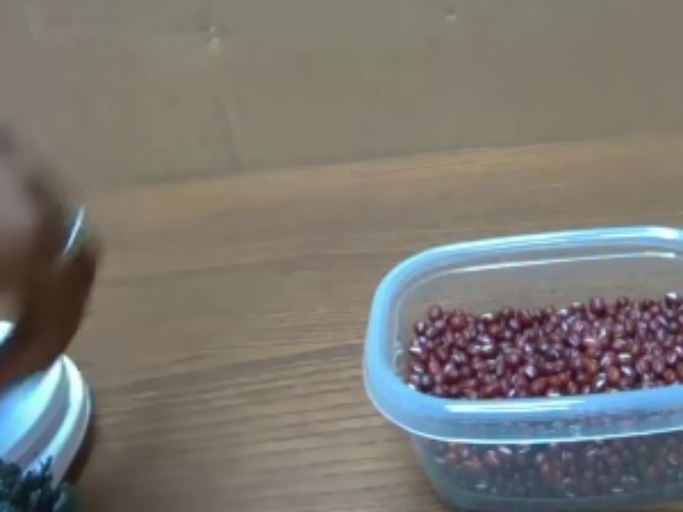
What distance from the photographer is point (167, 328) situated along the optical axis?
0.458 m

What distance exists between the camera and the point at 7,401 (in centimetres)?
34.2

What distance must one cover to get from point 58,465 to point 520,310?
220 millimetres

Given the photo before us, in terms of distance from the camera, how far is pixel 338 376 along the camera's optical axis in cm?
39.1

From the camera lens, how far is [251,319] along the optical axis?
1.483ft

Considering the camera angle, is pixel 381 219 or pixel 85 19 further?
pixel 85 19

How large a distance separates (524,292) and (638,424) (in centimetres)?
10.7

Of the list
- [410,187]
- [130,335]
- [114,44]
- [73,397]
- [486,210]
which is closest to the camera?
[73,397]

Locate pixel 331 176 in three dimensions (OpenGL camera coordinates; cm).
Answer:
(-0.7, 6.6, -61.2)

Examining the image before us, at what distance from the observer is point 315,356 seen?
0.410 metres

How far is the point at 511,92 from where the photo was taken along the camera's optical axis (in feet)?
1.931

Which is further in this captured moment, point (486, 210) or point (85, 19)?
point (85, 19)

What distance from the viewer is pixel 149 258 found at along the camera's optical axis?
541 millimetres

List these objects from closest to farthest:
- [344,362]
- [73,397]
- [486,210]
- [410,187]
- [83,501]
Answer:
1. [83,501]
2. [73,397]
3. [344,362]
4. [486,210]
5. [410,187]

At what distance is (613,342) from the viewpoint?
1.007 feet

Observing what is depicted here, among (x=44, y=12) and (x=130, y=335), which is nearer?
(x=130, y=335)

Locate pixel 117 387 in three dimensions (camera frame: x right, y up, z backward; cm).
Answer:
(-12.0, -7.1, -41.8)

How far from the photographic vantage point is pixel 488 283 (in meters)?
0.340

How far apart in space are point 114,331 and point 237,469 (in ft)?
0.514

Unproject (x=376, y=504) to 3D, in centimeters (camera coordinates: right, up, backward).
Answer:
(1.6, -10.5, -31.6)

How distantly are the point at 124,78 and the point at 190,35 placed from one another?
70mm

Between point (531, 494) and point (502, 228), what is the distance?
24.0cm

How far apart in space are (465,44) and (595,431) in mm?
401
